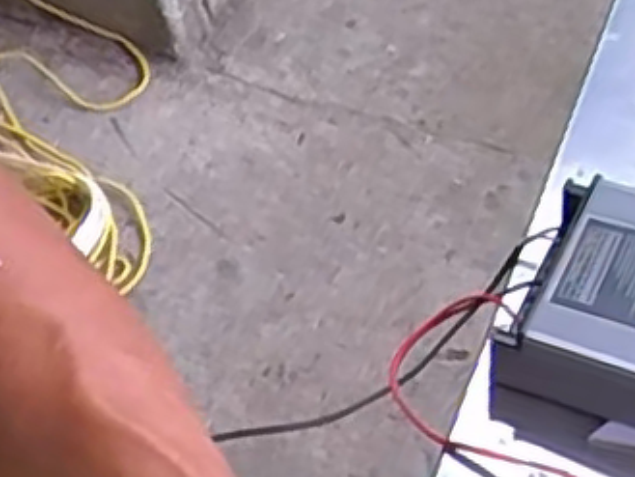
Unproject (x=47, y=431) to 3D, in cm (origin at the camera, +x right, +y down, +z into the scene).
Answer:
(-7.2, 5.2, 30.6)

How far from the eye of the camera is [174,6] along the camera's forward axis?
175.3 centimetres

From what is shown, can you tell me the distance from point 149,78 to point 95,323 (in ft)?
5.025

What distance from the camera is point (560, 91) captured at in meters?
1.746

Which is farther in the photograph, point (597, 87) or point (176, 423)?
point (597, 87)

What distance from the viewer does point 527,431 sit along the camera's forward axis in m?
0.528

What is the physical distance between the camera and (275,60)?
1.835 metres

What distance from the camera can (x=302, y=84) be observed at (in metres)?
1.784

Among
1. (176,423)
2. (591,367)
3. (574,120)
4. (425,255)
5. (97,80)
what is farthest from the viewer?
(97,80)

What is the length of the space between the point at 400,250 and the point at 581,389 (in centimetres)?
106.8

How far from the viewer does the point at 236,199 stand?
5.419 feet

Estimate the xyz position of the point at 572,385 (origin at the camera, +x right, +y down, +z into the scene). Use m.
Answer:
(0.118, 0.068, 0.507)

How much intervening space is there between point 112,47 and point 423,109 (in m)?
0.500

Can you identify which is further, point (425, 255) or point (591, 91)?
point (425, 255)

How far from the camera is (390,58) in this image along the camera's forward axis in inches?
71.90

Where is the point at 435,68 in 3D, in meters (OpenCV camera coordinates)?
(0.194, -0.278, 1.848)

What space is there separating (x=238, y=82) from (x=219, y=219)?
0.276 m

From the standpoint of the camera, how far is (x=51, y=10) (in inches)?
72.45

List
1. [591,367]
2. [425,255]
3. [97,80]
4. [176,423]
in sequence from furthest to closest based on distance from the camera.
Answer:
[97,80]
[425,255]
[591,367]
[176,423]

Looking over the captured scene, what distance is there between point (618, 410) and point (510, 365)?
54 mm

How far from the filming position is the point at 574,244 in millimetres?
537

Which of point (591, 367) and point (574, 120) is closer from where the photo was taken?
point (591, 367)
